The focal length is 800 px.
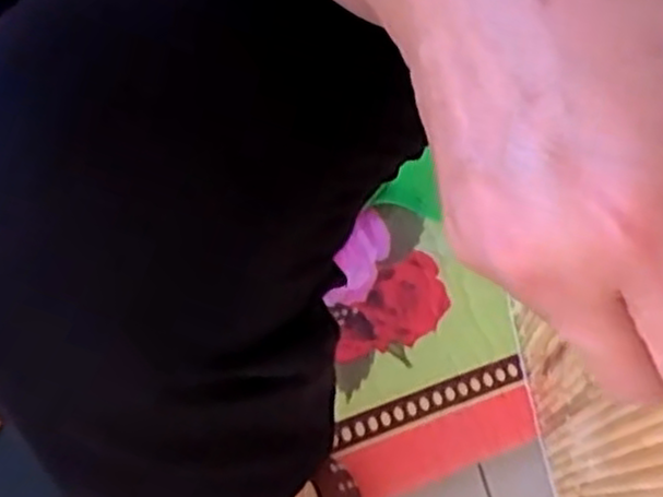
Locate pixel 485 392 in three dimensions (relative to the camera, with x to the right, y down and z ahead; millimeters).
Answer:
(119, 110, 621)

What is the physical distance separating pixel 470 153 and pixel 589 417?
31.8 centimetres

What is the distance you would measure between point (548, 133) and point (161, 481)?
0.19 m

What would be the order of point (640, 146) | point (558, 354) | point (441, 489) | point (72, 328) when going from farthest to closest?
point (441, 489)
point (558, 354)
point (72, 328)
point (640, 146)

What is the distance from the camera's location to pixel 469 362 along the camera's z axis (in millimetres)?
630

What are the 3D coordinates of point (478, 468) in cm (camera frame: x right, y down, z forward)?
(11.0, 16.0, 60.3)

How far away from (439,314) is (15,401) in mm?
446

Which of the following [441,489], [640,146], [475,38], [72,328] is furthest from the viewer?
[441,489]

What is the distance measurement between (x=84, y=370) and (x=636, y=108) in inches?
7.35

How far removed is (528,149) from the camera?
145 millimetres

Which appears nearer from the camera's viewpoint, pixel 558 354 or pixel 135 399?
pixel 135 399

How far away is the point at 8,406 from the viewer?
241 mm

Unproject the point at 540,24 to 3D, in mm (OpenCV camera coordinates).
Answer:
(39, -42, 143)

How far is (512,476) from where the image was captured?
1.971ft

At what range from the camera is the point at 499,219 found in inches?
6.04

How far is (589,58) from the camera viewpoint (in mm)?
138

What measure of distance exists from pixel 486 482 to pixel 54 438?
1.373 feet

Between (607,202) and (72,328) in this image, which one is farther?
(72,328)

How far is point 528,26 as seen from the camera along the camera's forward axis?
0.473 feet

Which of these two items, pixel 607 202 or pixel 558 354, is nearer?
pixel 607 202

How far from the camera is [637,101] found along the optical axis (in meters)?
0.13

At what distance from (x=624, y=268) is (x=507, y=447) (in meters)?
0.49

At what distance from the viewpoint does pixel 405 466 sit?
0.61 m
